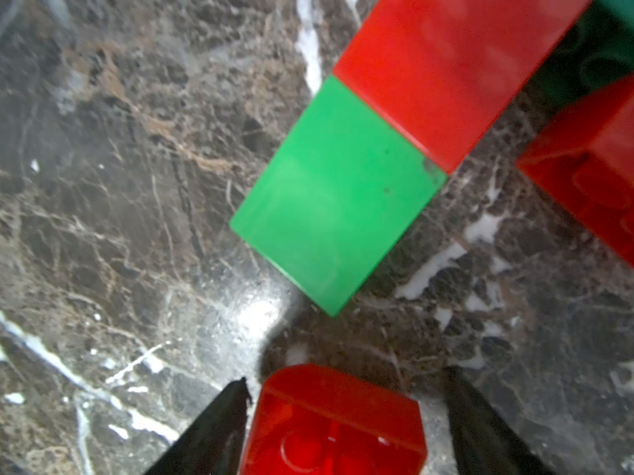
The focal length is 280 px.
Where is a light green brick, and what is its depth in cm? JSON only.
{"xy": [336, 191], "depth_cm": 6.1}
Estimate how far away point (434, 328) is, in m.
0.094
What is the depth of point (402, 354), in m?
0.097
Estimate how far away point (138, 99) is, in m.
0.097
